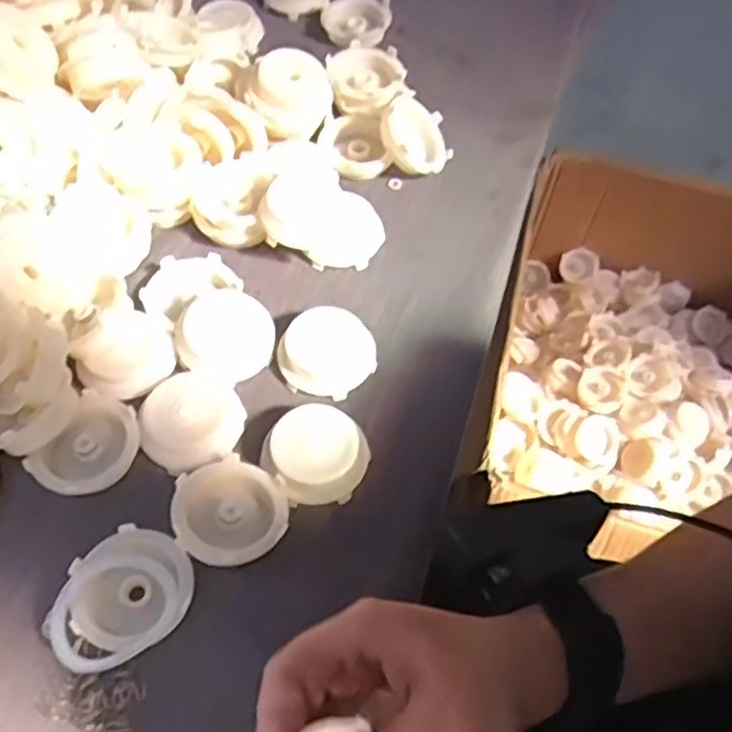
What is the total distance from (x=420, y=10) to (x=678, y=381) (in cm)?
52.9

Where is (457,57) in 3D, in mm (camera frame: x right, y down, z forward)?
(94, -317, 754)

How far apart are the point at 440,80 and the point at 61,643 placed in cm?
44.0

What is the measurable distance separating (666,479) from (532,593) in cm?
59.3

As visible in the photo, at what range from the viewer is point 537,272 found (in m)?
1.122

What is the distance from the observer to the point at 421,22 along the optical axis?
2.467 feet

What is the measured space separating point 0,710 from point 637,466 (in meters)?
0.686

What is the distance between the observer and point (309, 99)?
1.562 ft

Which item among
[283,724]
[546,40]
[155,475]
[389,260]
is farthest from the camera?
[546,40]

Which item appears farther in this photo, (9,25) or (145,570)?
(9,25)

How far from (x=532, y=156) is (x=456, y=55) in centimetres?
29.5

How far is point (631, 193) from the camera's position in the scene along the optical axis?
992mm

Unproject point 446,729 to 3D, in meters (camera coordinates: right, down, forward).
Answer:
(0.027, 0.121, 0.244)

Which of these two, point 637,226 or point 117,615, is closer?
point 117,615

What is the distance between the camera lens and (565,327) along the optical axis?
98.3 cm

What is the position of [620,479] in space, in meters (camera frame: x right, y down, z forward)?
(0.289, 0.129, 0.834)

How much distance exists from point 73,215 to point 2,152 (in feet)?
0.166

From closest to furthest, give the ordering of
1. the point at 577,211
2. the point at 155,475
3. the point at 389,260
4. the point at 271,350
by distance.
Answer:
the point at 155,475 → the point at 271,350 → the point at 389,260 → the point at 577,211

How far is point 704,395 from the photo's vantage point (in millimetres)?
904

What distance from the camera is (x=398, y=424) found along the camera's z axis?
0.408 m

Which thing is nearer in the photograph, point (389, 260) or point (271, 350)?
point (271, 350)

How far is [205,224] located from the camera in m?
0.456

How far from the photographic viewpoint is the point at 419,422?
41.0 centimetres
